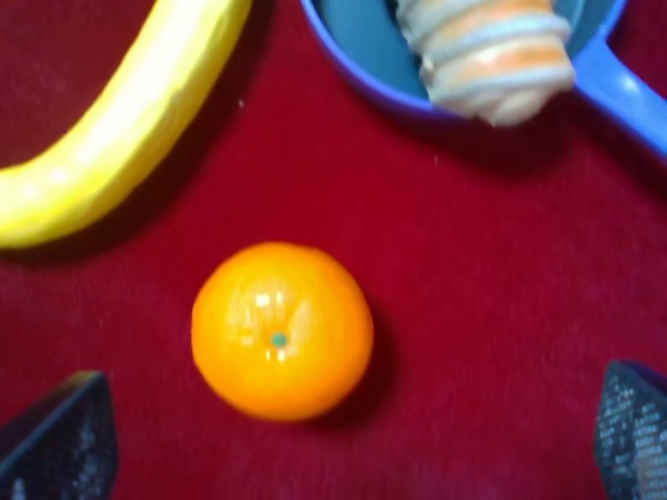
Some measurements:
<question>Tell me the width of the orange in the real world.
[A] 7.2cm
[B] 4.5cm</question>
<answer>A</answer>
